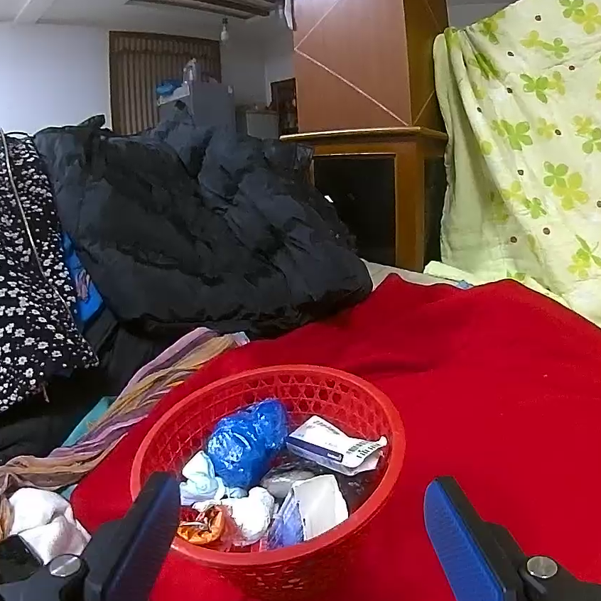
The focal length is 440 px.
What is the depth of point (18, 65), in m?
2.752
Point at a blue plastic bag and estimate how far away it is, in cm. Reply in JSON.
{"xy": [246, 438], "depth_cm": 40.9}
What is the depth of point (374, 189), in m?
1.132
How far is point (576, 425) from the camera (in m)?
0.540
